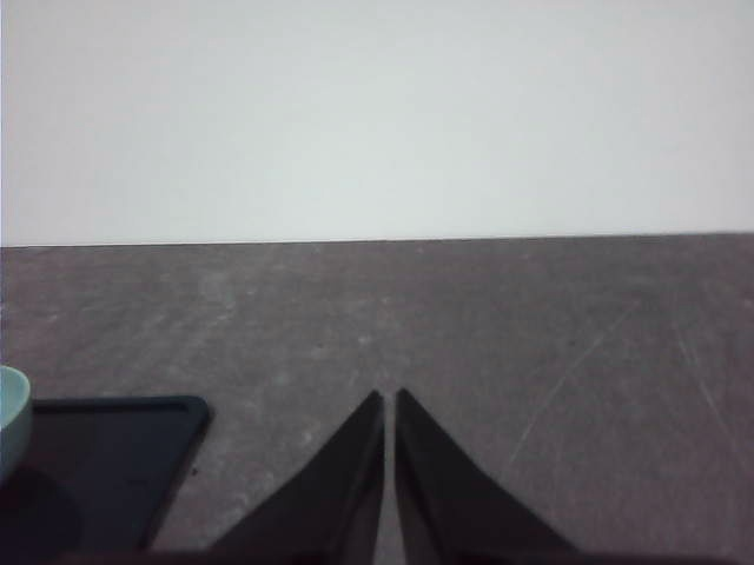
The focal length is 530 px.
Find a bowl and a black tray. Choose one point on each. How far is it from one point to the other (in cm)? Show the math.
Bowl: at (14, 383), depth: about 34.5 cm
Black tray: at (100, 467), depth: about 34.6 cm
Offset across the image: about 7.8 cm
Depth offset = 34.6 - 34.5 = 0.1 cm
Distance = sqrt(offset across the image^2 + depth offset^2) = sqrt(7.8^2 + 0.1^2) = 7.8 cm
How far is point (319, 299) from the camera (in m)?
0.57
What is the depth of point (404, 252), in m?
0.69
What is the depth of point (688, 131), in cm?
66.1
